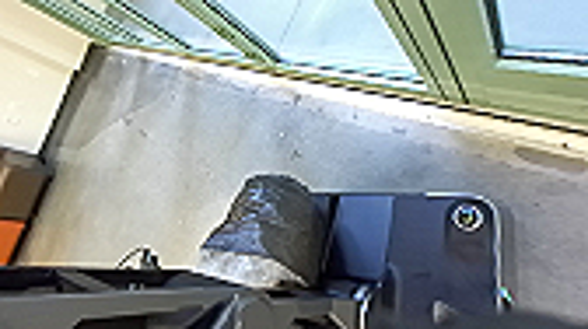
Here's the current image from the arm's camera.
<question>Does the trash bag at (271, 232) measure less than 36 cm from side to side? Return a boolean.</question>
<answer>true</answer>
